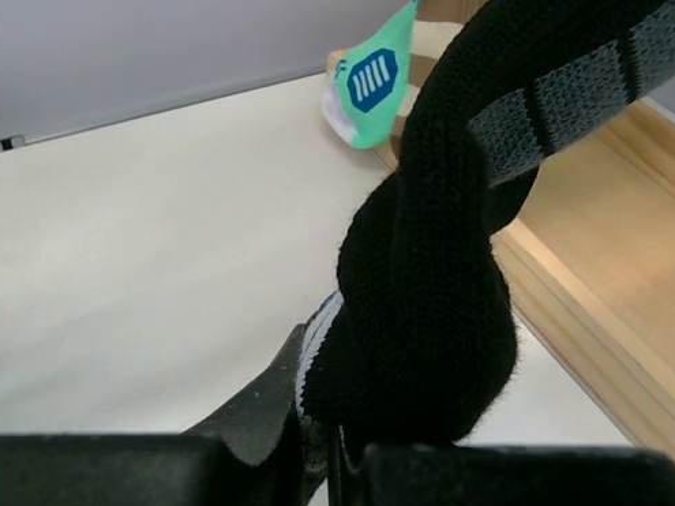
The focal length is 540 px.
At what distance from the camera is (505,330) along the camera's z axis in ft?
0.220

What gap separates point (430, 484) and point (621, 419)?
355 millimetres

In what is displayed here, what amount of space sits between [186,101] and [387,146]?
0.231m

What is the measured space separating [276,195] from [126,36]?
224 millimetres

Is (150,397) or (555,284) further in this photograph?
(555,284)

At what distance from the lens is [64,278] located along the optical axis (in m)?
0.361

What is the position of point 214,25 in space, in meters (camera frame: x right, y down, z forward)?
(-0.124, -0.229, 0.539)

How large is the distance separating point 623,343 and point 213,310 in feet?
0.843

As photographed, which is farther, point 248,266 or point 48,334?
point 248,266

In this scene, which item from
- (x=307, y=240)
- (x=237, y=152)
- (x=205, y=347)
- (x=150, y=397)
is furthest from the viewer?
(x=237, y=152)

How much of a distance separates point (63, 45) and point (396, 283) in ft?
1.683

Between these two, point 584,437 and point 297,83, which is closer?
point 584,437

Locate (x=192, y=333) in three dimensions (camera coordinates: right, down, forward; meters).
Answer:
(-0.094, 0.052, 0.345)

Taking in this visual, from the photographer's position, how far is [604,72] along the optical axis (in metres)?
0.073

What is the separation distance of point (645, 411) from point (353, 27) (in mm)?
509

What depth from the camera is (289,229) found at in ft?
1.356

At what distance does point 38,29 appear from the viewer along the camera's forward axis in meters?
0.455

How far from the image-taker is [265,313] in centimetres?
36.1

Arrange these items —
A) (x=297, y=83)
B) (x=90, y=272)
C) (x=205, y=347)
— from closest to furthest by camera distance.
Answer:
(x=205, y=347)
(x=90, y=272)
(x=297, y=83)

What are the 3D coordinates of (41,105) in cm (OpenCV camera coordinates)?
(-27.9, -13.9, 49.8)

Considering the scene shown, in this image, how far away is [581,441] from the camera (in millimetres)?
326

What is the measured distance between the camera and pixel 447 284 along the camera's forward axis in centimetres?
6.8

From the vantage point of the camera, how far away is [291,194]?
0.438 metres
